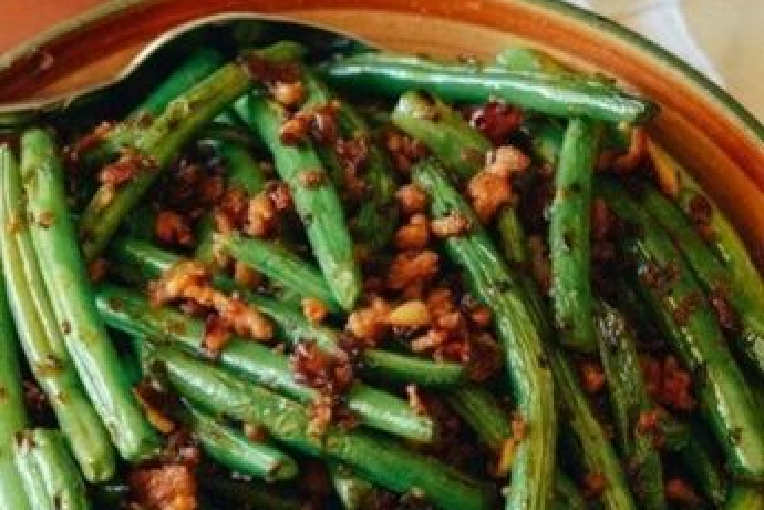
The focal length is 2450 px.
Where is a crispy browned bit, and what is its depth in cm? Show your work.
Location: (209, 304)
Endpoints: (162, 276), (271, 340)
Size in pixels = √((271 - 162)² + (340 - 276)²) = 126 px
Real size ≈ 2.0 cm
Distance = focal length · real size / size in pixels = 2450 · 2.0 / 126 = 38.9 cm
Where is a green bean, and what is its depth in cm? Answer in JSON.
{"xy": [519, 495], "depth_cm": 37.7}
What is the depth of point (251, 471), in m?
0.382
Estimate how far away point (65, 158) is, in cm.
42.8
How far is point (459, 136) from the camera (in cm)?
42.2
